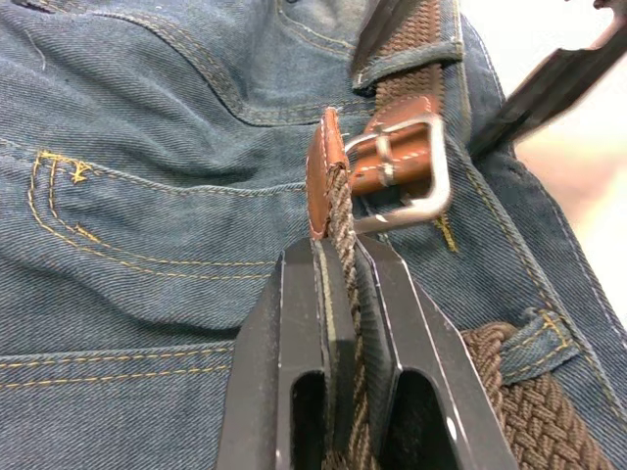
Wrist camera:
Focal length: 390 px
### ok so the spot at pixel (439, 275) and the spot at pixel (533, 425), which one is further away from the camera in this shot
The spot at pixel (439, 275)

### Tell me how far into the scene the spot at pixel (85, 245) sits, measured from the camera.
About 0.104 m

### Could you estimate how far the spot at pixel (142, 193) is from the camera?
About 0.121 m

